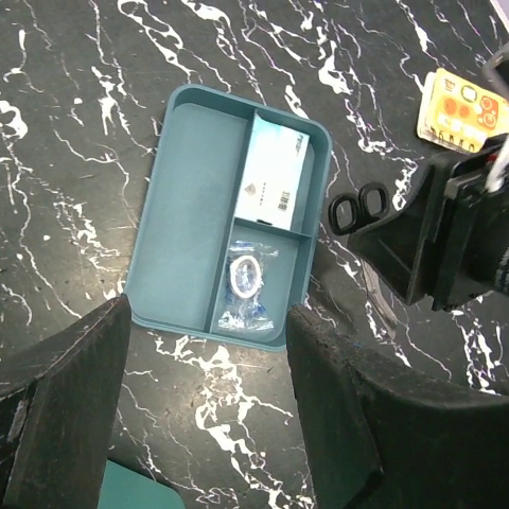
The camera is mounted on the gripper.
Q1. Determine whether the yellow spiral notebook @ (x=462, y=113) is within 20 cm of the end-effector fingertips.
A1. Nope

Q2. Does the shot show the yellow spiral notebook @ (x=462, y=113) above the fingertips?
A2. Yep.

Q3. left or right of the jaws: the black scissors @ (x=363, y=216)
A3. From what I can see, right.

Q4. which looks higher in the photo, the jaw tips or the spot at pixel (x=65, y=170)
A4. The spot at pixel (x=65, y=170) is higher in the photo.

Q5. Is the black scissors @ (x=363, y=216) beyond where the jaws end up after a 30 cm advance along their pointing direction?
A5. Nope

